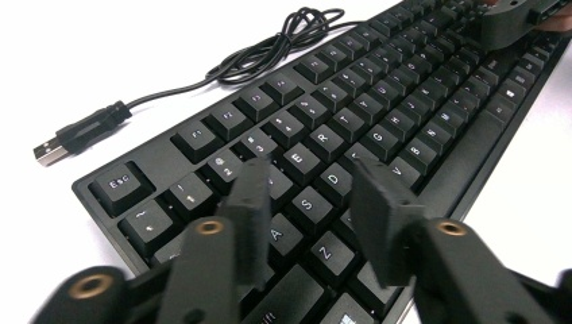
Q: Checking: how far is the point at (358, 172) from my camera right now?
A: 0.092 meters
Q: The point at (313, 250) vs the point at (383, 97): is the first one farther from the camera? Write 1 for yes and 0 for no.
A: 0
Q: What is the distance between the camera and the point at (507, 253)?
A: 0.145 meters
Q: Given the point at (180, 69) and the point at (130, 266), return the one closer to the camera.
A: the point at (130, 266)
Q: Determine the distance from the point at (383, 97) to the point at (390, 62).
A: 0.036 meters
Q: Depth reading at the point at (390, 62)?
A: 0.193 meters
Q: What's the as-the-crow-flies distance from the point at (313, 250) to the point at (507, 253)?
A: 0.105 meters
